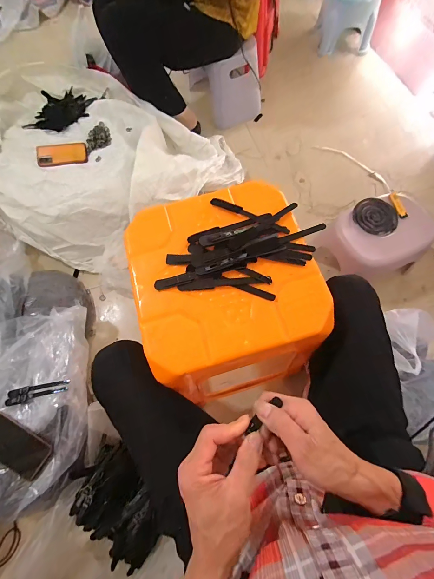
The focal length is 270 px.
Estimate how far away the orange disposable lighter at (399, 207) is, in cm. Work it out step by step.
Endpoints: (391, 192), (404, 218)
Physical size ≈ 8.3 cm
Apparent size = √((404 - 391)² + (218 - 192)²) = 29 px
Distance = focal length × physical size / apparent size = 270 × 8.3 / 29 = 77.3 cm
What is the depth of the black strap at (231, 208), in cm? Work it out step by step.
Endpoints: (210, 200), (258, 217)
Physical size ≈ 8.4 cm
Apparent size = √((258 - 210)² + (217 - 200)²) = 51 px
Distance = focal length × physical size / apparent size = 270 × 8.4 / 51 = 44.5 cm
